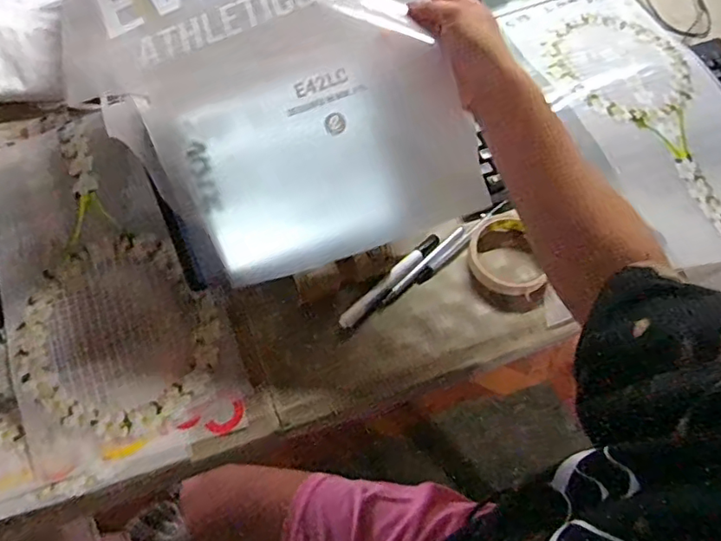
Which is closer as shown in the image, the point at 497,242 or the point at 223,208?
the point at 223,208

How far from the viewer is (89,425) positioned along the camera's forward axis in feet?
1.583

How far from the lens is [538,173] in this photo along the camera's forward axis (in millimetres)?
450

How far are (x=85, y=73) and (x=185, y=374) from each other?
0.295 metres

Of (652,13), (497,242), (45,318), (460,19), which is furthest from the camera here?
(652,13)

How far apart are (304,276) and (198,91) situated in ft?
0.620

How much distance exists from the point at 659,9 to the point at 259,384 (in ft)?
2.589

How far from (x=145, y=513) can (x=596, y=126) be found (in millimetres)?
1066

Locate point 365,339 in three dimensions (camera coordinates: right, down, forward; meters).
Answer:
(0.005, 0.068, 0.545)

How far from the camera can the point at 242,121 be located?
0.481 m

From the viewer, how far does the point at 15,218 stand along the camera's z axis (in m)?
0.566

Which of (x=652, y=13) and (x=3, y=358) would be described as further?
(x=652, y=13)

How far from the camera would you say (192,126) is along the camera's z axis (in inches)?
18.71

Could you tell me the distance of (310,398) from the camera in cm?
51.7

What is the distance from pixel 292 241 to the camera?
0.525 meters

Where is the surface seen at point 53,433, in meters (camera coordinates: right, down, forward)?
(-0.267, 0.141, 0.478)

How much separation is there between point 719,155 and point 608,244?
14.16 inches

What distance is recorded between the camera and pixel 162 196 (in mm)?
482

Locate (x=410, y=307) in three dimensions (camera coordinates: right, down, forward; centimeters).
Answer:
(5.0, 3.7, 55.1)

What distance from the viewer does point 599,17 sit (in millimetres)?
782

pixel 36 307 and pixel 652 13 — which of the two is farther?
pixel 652 13

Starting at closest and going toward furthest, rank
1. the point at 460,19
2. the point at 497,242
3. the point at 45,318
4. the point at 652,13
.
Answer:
the point at 460,19
the point at 45,318
the point at 497,242
the point at 652,13

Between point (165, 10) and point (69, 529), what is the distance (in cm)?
52.6
